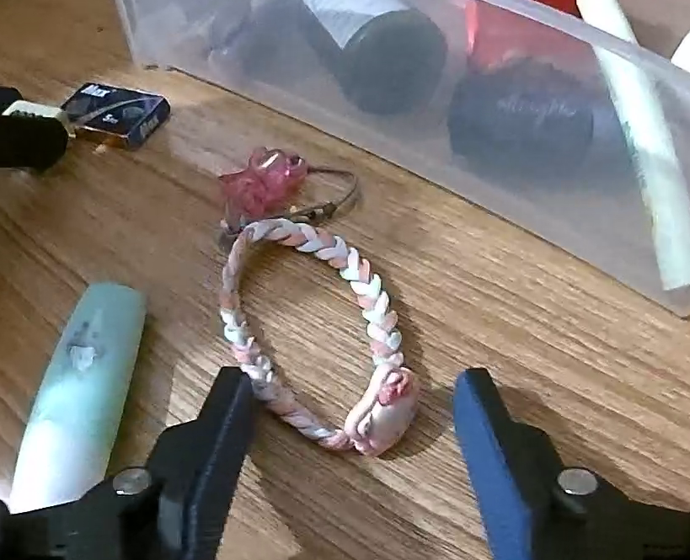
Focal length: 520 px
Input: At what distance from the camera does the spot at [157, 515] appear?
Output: 71 mm
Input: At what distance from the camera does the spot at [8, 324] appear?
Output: 141 mm
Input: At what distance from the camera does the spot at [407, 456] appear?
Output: 121 mm
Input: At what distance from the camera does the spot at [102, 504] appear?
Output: 69 mm
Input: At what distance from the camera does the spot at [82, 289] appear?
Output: 149 mm
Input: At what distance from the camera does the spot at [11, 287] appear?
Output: 149 mm
